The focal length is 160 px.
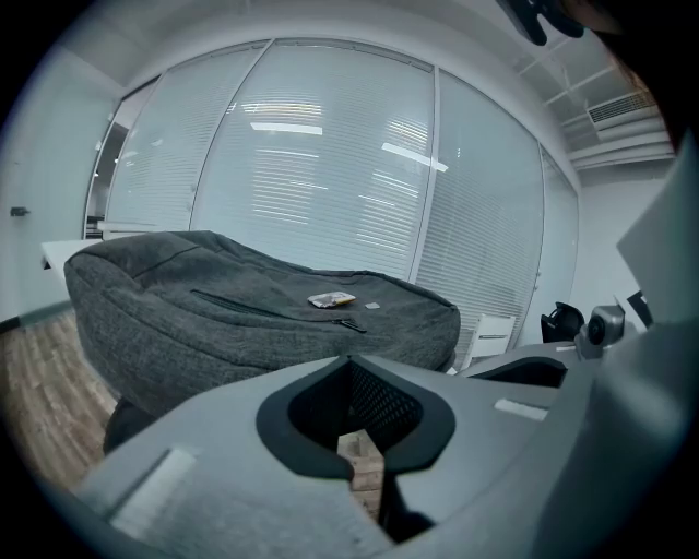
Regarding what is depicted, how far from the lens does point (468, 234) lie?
2.465 feet

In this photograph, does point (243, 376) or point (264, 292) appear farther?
point (264, 292)

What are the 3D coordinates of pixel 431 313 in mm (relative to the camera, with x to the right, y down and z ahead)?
(111, 49, 203)

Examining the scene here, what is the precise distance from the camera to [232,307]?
0.129 meters

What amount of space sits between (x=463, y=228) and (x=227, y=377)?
998mm

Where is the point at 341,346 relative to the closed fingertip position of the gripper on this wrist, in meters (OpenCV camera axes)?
(-0.014, 0.002, 0.016)

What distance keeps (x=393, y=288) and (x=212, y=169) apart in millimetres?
973

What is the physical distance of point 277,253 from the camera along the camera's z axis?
682mm

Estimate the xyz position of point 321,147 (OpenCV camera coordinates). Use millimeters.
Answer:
(-124, -585, 626)

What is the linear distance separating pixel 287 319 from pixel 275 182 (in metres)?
0.716

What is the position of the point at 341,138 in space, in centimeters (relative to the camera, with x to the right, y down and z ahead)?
(-3.6, -64.3, 62.5)

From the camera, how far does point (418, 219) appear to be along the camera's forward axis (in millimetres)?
717

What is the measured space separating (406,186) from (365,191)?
0.204 meters

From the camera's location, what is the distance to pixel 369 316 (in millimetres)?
212

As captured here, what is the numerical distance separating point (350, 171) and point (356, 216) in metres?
0.208

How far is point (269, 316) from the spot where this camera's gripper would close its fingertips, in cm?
9.2

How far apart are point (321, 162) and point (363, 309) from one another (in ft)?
2.279

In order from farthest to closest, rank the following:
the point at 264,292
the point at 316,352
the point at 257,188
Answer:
the point at 257,188 > the point at 264,292 > the point at 316,352

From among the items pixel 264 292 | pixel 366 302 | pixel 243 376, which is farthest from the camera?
pixel 366 302

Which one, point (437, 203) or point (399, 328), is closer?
point (399, 328)

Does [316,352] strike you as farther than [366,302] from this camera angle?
No

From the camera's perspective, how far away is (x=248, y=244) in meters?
0.662

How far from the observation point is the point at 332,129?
614mm

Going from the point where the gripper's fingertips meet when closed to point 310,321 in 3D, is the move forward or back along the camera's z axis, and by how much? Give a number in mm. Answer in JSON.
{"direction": "forward", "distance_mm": 57}

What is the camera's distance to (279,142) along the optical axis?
0.600 m

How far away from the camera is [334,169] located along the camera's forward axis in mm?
649

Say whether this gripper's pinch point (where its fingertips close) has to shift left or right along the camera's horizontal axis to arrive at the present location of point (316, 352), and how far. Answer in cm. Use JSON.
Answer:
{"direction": "left", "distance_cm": 3.1}
